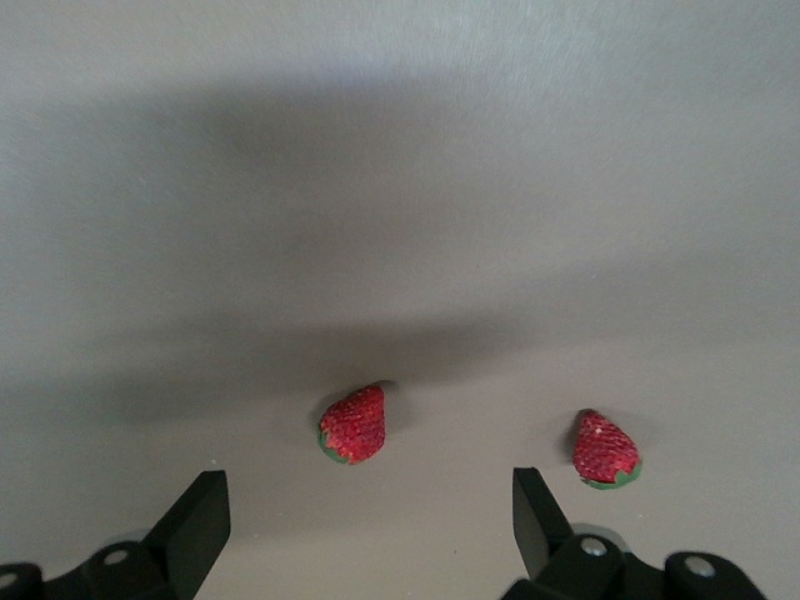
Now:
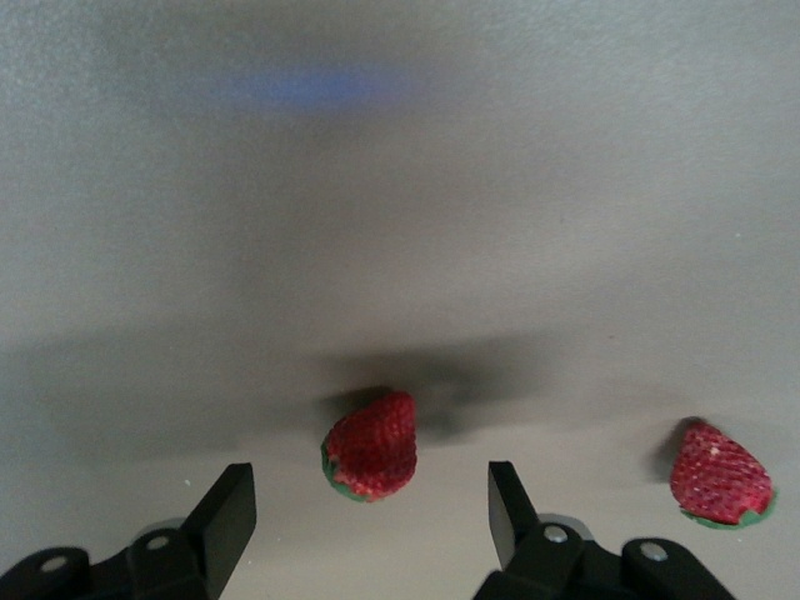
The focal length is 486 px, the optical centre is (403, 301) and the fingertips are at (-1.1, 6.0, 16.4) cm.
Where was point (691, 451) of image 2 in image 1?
[584, 432]
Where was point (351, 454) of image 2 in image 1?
[338, 426]
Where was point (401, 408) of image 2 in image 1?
[375, 396]
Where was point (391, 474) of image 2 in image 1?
[367, 442]
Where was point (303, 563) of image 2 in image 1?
[297, 537]
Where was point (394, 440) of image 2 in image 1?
[369, 418]
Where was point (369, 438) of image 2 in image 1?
[351, 414]
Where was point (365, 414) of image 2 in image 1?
[349, 399]
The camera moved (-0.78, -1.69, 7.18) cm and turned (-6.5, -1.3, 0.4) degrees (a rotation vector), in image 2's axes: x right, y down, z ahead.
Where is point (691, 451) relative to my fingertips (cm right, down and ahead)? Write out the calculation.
In image 1: (584, 432)
Lens distortion: small
Corrected for the turn = (584, 432) rotated by (6.5, 1.3, -0.4) degrees = (593, 374)
Parallax in x = 593 - 691 = -98 px
Pixels from centre = 593 - 403 = 190 px
Depth = (focal length * move right - pixels from centre * move ahead) / parallax = (486 * (-0.78) - 190 * 7.18) / (-98) = (-379.08 - 1364.2) / (-98) = -1743.28 / (-98) = 17.8 cm
Right of the camera ≈ 10.7 cm
Down from the camera ≈ 5.6 cm
From the fingertips = (right, down, depth) - fingertips = (10.7, 5.6, 17.8) - (-1.1, 6.0, 16.4) = (11.8, -0.4, 1.4) cm
Would the fingertips close on that exact spot? no
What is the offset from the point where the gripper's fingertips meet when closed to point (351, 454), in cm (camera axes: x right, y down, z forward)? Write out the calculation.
In image 1: (338, 426)
Lens distortion: small
Corrected for the turn = (338, 426) rotated by (6.5, 1.3, -0.4) degrees = (351, 369)
Parallax in y = 369 - 454 = -85 px
Pixels from centre = 369 - 301 = 68 px
Depth = (focal length * move down - pixels from centre * move ahead) / parallax = (486 * (-1.69) - 68 * 7.18) / (-85) = (-821.34 - 488.24) / (-85) = -1309.58 / (-85) = 15.4 cm
Right of the camera = (x - centre x) * depth / focal length = (351 - 403) * 15.4 / 486 = -1.6 cm
Down from the camera = (y - centre y) * depth / focal length = (454 - 301) * 15.4 / 486 = 4.8 cm
From the fingertips = (right, down, depth) - fingertips = (-1.6, 4.8, 15.4) - (-1.1, 6.0, 16.4) = (-0.5, -1.2, -1.0) cm
Would the fingertips close on that exact spot? maybe
